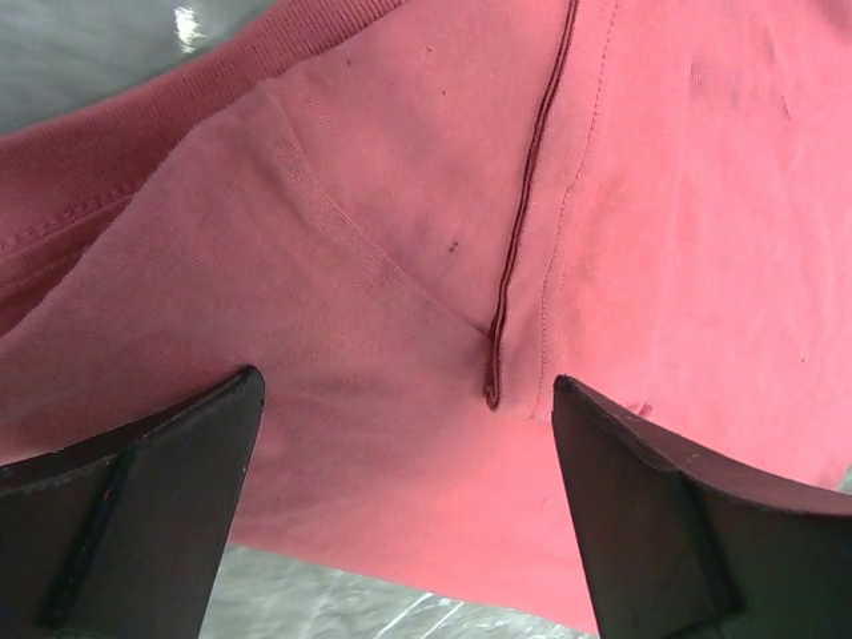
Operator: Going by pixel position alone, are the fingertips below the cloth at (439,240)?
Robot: Yes.
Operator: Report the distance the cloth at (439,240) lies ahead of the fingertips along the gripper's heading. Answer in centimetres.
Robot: 3.9 cm.
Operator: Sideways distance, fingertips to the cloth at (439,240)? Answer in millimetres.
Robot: 10 mm to the right.
